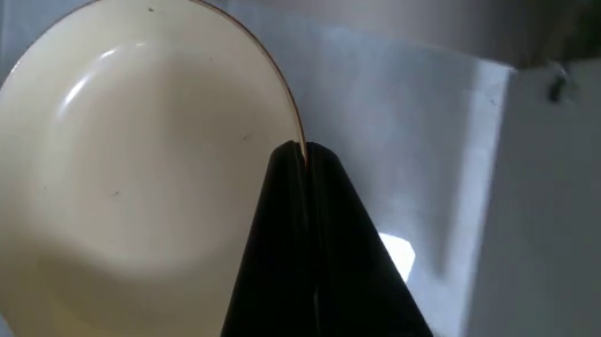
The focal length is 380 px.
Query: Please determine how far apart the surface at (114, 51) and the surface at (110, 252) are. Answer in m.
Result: Approximately 0.091m
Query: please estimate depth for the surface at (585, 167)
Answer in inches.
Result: Approximately 13.0in
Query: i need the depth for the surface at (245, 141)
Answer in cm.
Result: Approximately 15.6cm
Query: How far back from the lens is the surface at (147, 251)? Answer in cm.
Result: Approximately 16.6cm
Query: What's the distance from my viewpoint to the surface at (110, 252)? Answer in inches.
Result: Approximately 6.5in
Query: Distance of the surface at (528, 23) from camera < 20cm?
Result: No
